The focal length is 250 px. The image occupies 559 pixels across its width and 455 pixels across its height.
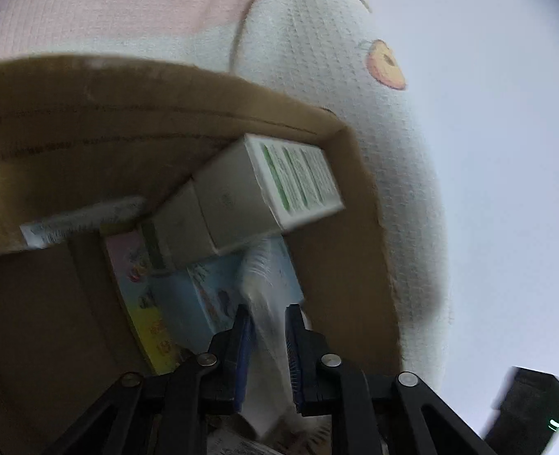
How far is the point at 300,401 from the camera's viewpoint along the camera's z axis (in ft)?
0.193

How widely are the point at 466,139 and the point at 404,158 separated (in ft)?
0.358

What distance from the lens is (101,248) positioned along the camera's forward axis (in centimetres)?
20.0

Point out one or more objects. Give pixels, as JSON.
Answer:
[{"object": "carton", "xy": [298, 178]}, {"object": "colourful booklet", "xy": [141, 297]}, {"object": "green light", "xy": [555, 424]}]

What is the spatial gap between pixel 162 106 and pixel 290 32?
20.1 centimetres

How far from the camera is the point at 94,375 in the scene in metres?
0.162

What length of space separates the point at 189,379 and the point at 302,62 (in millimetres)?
264

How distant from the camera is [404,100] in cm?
21.6

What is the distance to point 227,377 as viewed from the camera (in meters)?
0.066

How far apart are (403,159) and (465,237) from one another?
147 millimetres

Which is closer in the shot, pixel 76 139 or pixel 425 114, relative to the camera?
pixel 76 139

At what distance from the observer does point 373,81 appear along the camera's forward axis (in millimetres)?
207

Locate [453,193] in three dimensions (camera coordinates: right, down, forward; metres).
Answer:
(0.211, -0.046, 0.254)

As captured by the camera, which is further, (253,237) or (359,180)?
(359,180)

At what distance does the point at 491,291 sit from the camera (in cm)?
26.7

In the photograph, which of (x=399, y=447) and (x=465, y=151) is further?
(x=465, y=151)

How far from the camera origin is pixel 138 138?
97 mm

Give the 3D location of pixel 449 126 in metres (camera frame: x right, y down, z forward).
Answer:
(0.199, -0.124, 0.233)
